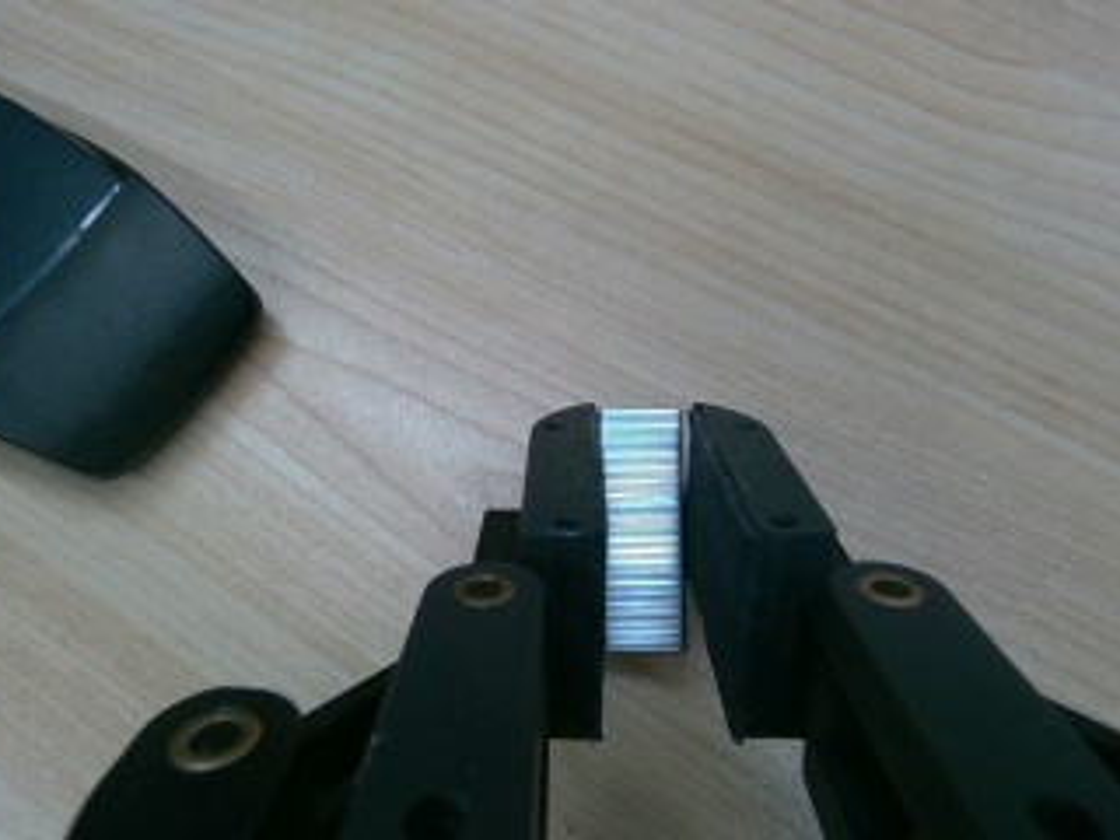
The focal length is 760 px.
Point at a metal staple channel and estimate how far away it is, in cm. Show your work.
Position in the image: (638, 428)
Edge pixels: (642, 411), (642, 649)
Size in pixels = 649 - 411 = 238 px
Physical size ≈ 3.0 cm
Depth = focal length · physical size / size in pixels = 760 · 3.0 / 238 = 9.6 cm
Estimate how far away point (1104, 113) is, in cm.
14.8
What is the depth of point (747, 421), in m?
0.093
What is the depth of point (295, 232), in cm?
14.0
